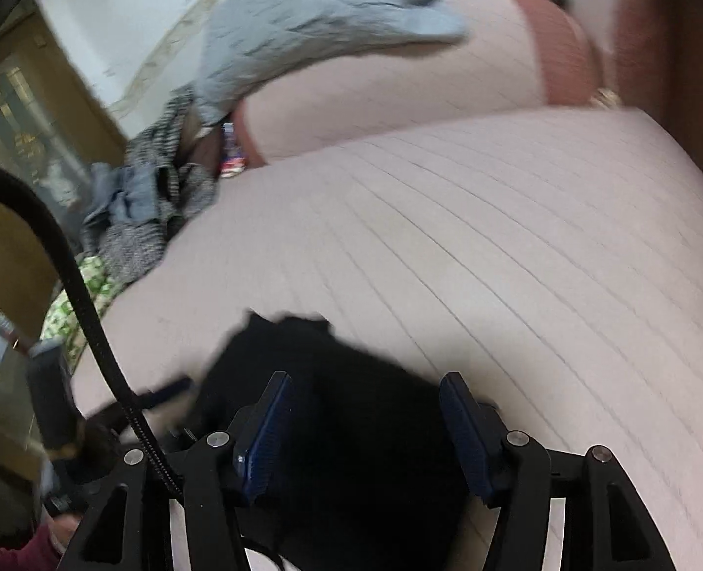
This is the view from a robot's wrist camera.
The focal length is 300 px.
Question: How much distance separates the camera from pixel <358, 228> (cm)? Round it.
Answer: Roughly 33 cm.

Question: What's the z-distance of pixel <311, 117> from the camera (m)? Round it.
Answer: Close to 0.55 m.

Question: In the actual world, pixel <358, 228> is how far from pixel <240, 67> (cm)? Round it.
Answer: That's roughly 52 cm.

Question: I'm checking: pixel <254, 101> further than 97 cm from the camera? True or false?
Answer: false

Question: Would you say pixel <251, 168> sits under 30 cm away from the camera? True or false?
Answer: false

